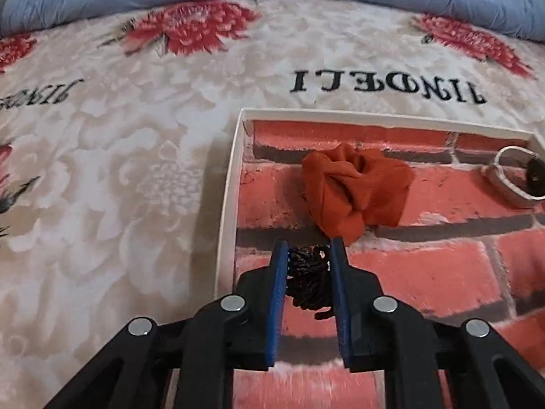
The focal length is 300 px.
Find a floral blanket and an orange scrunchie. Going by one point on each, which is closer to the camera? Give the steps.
Floral blanket: at (75, 157), depth ~ 23.8 cm
Orange scrunchie: at (352, 190), depth ~ 17.7 cm
Depths: 17.7 < 23.8
Closer: orange scrunchie
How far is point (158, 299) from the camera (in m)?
0.17
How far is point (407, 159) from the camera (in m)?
0.27
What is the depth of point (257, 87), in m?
0.33
